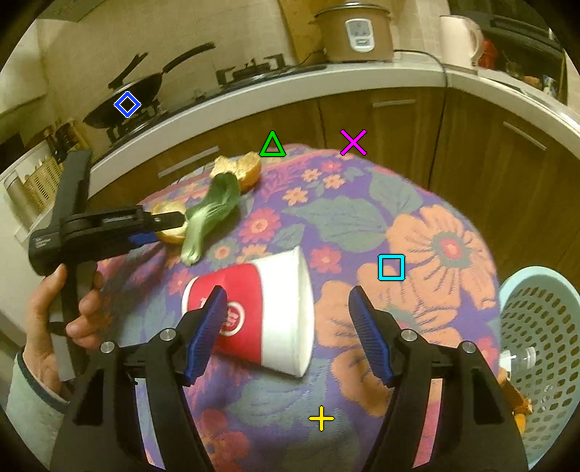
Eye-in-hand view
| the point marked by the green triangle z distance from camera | 18 inches. |
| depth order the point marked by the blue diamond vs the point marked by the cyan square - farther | The point marked by the blue diamond. |
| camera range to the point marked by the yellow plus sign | 4 inches. |
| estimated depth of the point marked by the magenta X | 19 inches. |
